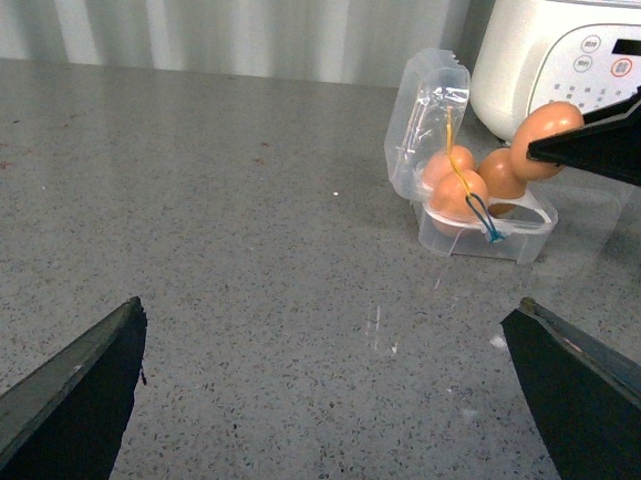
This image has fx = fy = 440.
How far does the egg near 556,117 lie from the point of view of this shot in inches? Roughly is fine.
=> 11
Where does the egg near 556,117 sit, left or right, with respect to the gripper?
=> right
